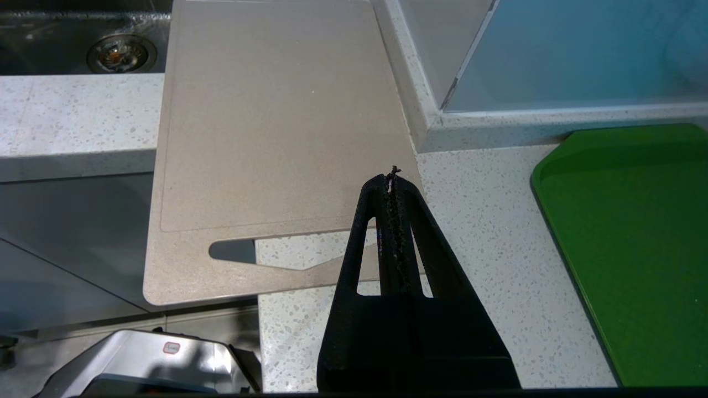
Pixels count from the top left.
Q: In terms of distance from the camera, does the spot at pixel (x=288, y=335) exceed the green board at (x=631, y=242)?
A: Nope.
